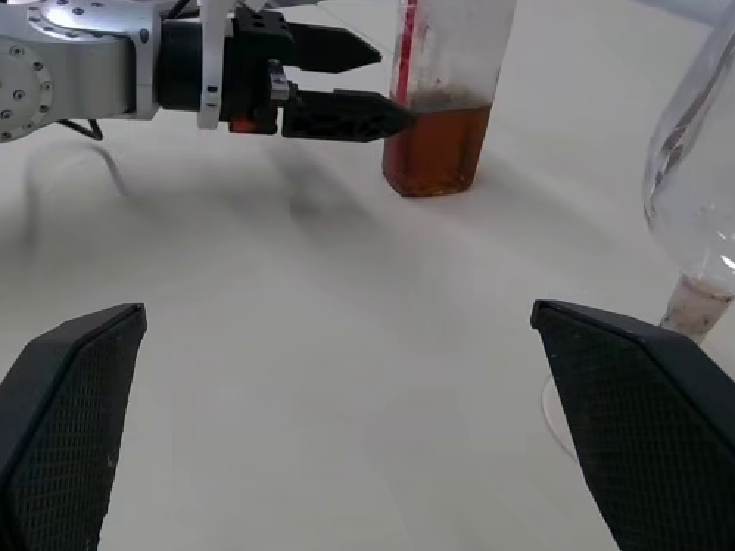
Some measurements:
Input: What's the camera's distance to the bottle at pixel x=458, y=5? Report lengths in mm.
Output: 313 mm.
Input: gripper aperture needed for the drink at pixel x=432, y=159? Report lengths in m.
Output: 0.061 m.
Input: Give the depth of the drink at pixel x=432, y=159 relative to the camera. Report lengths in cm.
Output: 36.9 cm.
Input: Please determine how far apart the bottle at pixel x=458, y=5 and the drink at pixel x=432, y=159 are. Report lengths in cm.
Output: 9.3 cm.
